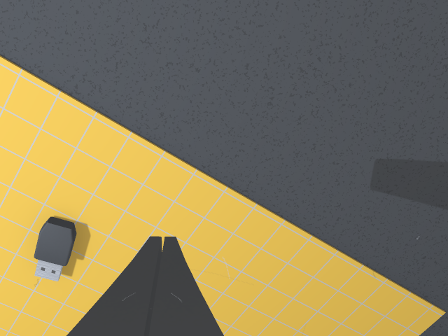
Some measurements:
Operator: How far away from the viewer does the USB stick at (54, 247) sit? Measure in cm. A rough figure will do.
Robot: Around 20 centimeters.
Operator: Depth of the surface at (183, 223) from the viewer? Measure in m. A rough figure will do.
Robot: It's 0.21 meters away.
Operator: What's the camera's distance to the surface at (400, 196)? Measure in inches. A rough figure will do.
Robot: 8 inches from the camera.
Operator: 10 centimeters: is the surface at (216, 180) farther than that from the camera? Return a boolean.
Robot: True
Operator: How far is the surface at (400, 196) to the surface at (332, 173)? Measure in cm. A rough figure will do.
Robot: About 4 centimeters.
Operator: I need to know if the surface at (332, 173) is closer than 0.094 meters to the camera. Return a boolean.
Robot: False
